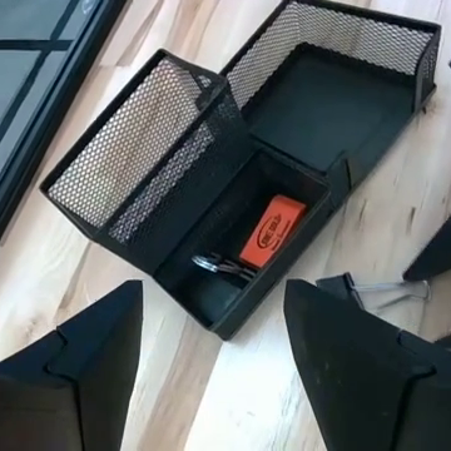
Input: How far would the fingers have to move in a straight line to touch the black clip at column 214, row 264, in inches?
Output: I'd put it at 6.0 inches.
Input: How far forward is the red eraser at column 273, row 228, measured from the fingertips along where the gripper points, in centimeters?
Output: 14.4 centimeters more.
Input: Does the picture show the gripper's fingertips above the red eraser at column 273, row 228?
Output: No.
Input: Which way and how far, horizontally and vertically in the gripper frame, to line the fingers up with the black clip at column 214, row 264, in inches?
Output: Move the gripper 0.5 inches right and 2.2 inches down.
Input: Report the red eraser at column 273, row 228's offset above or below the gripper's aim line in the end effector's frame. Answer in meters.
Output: The up/down move of the end effector in its own frame that lines it up with the red eraser at column 273, row 228 is 0.031 meters down.
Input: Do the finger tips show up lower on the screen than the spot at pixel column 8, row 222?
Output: Yes.
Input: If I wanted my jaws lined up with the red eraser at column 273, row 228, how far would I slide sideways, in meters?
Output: 0.049 meters right.
